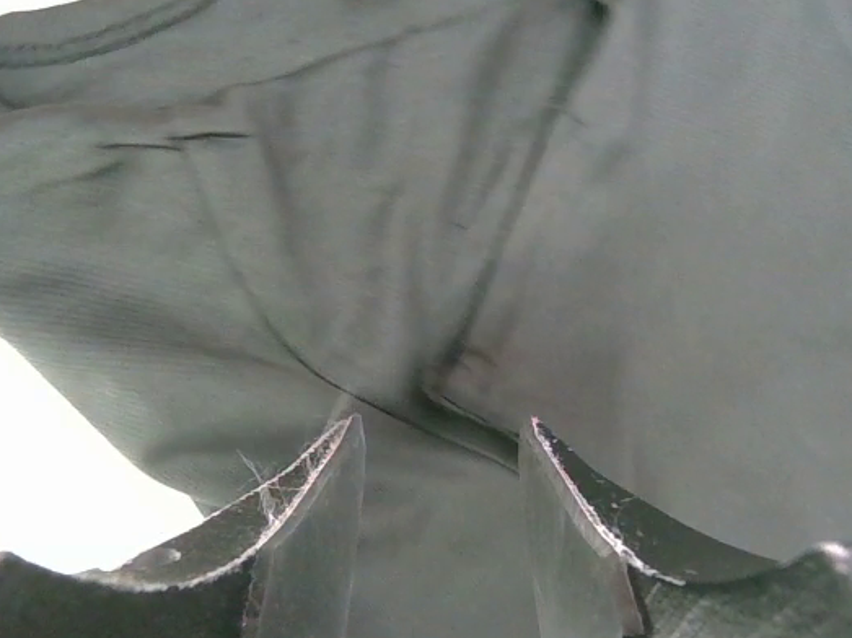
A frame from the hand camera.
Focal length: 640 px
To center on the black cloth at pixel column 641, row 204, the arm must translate right.
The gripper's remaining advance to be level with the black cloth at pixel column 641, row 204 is 77mm.
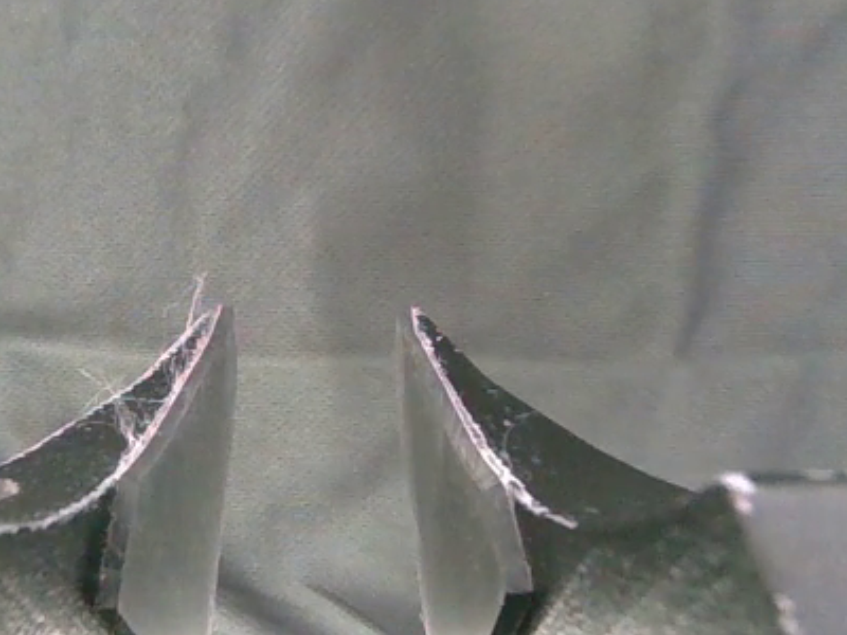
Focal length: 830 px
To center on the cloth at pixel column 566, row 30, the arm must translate right.
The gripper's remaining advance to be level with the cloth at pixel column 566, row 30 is 62mm.
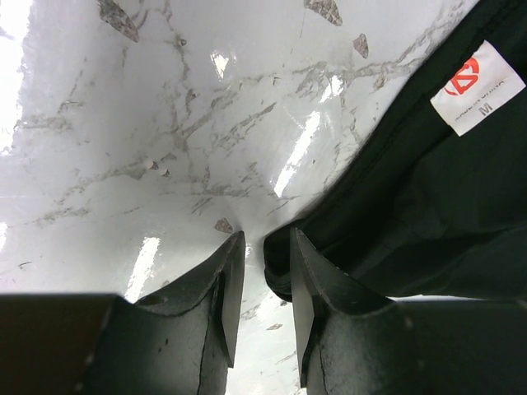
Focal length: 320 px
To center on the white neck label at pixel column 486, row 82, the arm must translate right.
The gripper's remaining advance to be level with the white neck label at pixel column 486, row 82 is 41mm.
